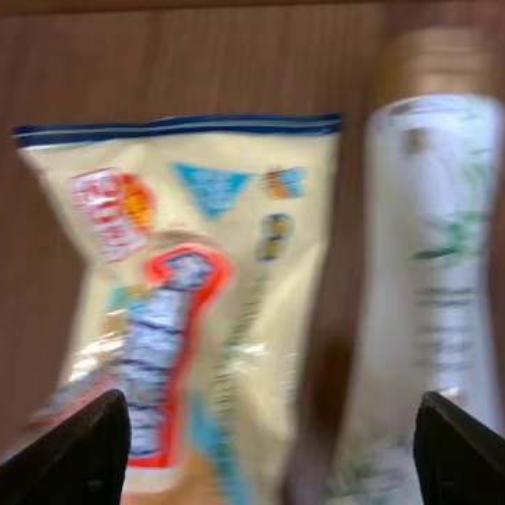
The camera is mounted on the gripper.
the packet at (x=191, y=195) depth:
7.6 in.
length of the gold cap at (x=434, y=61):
1.5 in.
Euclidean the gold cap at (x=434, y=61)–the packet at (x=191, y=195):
4.2 in.
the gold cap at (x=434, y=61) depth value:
6.4 in.
